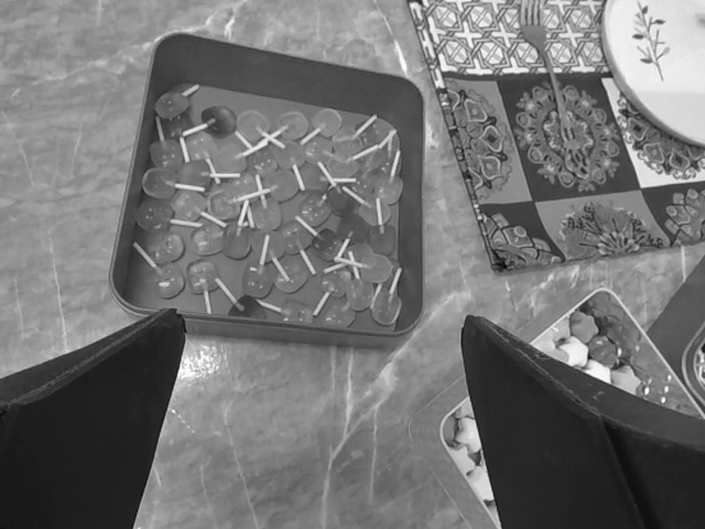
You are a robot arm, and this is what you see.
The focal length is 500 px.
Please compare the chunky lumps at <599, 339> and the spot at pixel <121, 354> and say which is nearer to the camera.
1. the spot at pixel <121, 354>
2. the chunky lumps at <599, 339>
1
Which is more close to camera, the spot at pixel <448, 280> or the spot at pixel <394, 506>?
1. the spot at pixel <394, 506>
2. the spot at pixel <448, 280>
1
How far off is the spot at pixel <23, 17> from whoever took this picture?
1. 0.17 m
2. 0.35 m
2
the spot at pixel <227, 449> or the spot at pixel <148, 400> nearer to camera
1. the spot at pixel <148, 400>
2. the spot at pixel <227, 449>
1
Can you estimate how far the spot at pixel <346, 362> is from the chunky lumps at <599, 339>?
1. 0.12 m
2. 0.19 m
2
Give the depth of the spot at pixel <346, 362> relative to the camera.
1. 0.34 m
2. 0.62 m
1
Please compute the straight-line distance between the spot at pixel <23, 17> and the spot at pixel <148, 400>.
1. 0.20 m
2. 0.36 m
2
